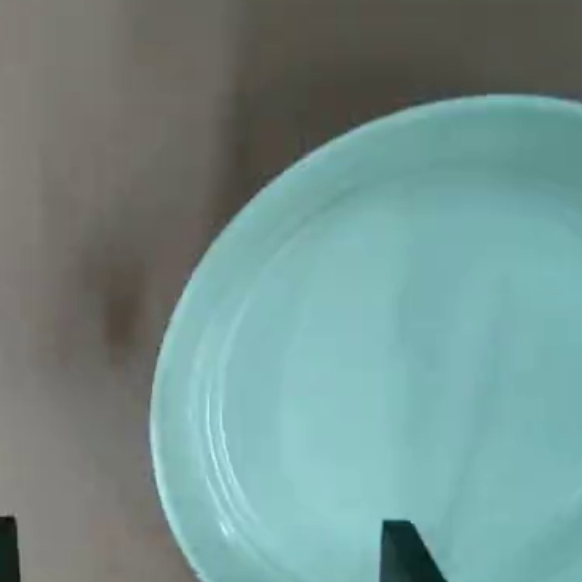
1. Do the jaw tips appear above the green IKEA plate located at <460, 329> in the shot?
no
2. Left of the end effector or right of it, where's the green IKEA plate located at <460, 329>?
right
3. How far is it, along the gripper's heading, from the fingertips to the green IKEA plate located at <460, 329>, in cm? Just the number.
5.8
